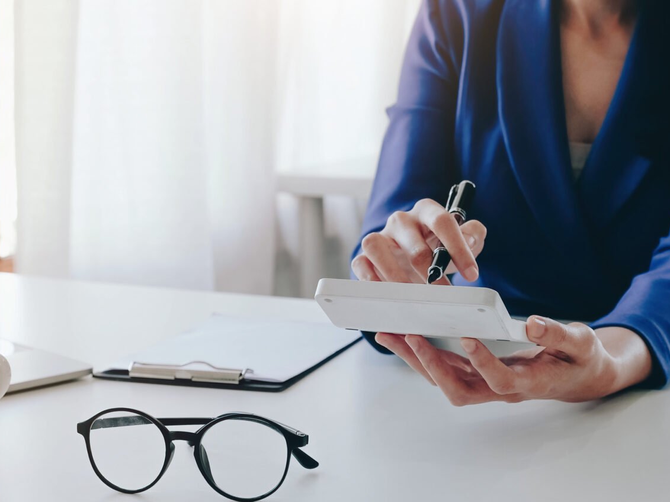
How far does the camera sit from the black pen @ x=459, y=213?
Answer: The black pen @ x=459, y=213 sits about 49 inches away.
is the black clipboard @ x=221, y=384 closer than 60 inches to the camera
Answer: yes
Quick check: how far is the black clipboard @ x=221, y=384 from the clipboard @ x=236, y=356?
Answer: It comes to 3 inches.
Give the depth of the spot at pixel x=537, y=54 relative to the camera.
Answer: Its depth is about 61 inches.
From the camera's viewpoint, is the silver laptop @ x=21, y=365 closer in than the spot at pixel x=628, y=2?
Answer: yes
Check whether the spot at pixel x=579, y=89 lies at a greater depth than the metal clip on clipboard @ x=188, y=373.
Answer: yes
